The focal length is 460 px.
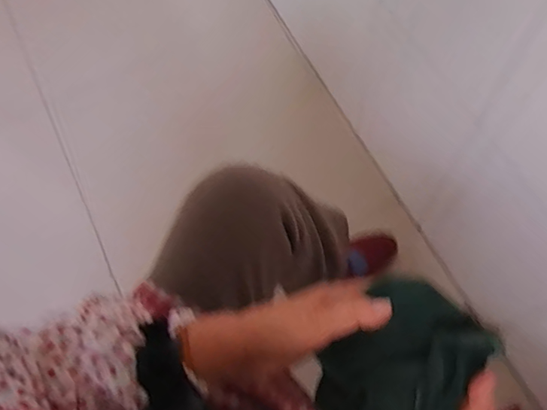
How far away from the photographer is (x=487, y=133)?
0.59 metres

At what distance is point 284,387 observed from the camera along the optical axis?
0.55 m

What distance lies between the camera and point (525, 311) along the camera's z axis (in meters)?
0.72

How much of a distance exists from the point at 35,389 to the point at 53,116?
3.284ft

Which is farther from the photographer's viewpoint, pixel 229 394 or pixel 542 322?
pixel 542 322

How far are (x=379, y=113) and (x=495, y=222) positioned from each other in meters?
0.35

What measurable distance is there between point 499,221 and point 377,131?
1.230 feet

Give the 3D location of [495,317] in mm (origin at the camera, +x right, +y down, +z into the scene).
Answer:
(403, 203, 800)

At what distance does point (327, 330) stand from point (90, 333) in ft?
0.60

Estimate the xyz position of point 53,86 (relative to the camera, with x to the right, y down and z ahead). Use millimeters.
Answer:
(-522, -279, 1160)

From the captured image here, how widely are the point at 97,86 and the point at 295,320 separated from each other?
1.04 m

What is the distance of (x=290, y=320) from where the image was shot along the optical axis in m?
0.37

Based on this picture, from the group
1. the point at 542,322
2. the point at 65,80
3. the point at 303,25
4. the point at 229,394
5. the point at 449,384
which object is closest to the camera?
the point at 449,384

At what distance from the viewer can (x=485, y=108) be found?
1.891 feet

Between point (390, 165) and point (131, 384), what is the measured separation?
0.78 metres

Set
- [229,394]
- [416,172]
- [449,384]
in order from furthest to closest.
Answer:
[416,172] > [229,394] > [449,384]

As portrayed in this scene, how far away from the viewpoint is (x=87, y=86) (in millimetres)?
1202

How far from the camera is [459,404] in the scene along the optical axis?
348mm

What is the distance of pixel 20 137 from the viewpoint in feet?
4.07

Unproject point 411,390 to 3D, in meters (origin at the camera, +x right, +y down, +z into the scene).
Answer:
(0.111, 0.148, 0.355)

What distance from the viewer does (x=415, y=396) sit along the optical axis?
0.35 meters

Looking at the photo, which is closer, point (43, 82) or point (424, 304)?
point (424, 304)

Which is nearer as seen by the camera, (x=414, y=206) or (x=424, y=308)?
(x=424, y=308)
